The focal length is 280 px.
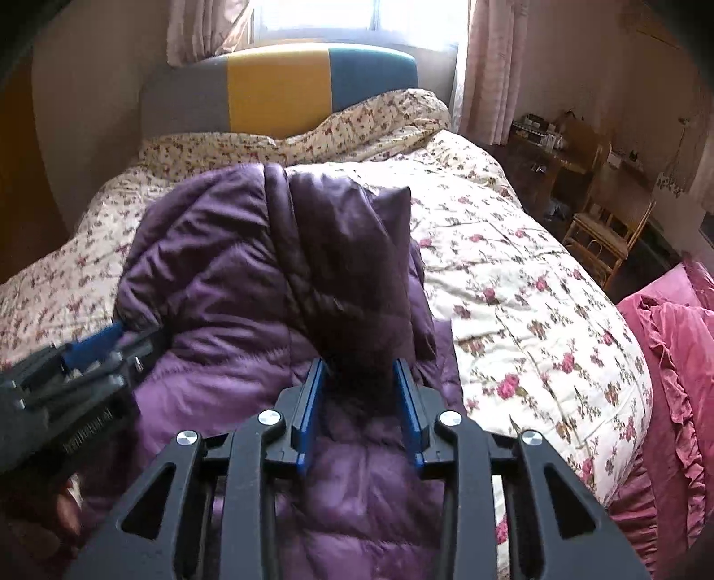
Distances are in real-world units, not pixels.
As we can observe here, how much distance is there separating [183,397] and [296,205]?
0.380ft

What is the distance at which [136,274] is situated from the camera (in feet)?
0.474

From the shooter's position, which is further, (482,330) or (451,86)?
(451,86)

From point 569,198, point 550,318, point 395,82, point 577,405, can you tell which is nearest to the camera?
point 577,405

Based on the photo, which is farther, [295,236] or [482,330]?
[482,330]

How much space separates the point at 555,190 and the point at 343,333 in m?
1.743

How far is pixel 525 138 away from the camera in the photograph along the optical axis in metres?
1.154

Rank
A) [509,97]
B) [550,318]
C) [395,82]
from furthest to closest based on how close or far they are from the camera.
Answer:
1. [509,97]
2. [395,82]
3. [550,318]

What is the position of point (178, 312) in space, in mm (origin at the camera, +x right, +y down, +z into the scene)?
(-102, 12, 134)

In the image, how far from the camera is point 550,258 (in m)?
0.350

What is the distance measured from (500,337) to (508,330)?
0.015m

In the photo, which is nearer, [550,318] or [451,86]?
[550,318]

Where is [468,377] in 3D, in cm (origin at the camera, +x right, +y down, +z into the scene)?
(9.6, 7.4, 21.3)

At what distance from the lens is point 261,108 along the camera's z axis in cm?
78.7

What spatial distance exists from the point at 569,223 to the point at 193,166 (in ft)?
6.192

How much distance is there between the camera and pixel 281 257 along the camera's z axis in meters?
0.144

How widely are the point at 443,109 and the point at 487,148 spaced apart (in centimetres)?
41.3

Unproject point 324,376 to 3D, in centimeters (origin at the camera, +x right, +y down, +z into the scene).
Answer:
(-1.4, 3.6, 11.2)

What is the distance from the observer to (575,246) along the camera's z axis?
1.064 meters

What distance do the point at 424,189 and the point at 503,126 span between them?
1137 millimetres

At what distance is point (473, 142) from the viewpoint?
1.171 metres

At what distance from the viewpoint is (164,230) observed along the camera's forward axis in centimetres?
16.7

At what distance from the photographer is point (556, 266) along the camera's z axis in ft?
1.108
